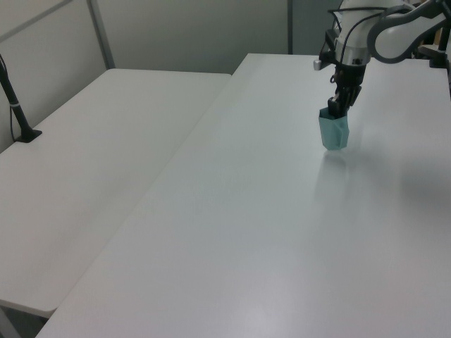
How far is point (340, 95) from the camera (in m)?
1.136
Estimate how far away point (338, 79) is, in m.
1.119
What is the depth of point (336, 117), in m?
1.204
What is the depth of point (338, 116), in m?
1.198
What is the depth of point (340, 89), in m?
1.129
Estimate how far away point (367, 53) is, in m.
1.055
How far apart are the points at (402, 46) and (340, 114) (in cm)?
30.2
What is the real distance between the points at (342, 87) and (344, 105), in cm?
6.6
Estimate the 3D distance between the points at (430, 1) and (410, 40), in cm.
8.1
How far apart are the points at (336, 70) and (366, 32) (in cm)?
13.0
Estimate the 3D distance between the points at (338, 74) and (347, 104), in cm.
10.8
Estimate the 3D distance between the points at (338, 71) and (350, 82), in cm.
4.2
